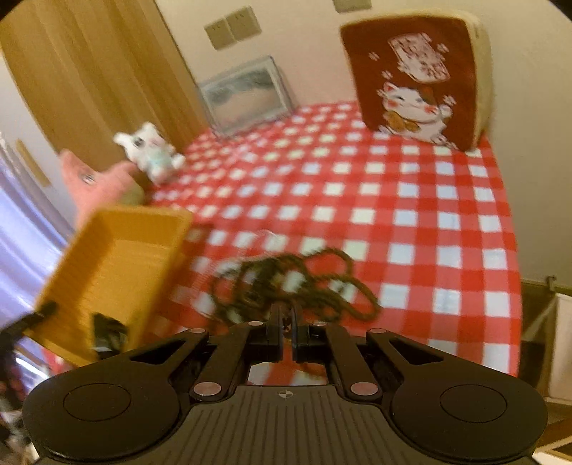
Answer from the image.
Q1. How much farther into the scene does the point at (191, 40) lie than the point at (292, 294)?
Options: 56.8 centimetres | 32.4 centimetres
A1. 32.4 centimetres

Q2. Measure the straight-line distance from the point at (101, 311) to the point at (488, 106).
Options: 34.5 centimetres | 74.9 centimetres | 15.9 centimetres
A2. 74.9 centimetres

Q3. Estimate the distance between the camera and the point at (283, 205).
Options: 40.9 centimetres | 22.8 centimetres | 12.7 centimetres | 73.4 centimetres
A3. 40.9 centimetres

